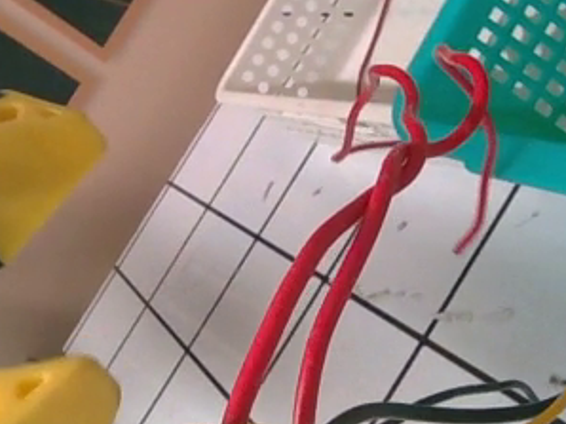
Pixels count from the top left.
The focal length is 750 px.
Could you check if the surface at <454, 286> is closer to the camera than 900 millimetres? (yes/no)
yes

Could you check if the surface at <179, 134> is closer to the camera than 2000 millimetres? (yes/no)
yes

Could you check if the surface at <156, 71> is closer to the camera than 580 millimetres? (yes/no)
no

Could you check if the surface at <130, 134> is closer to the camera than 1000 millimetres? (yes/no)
yes

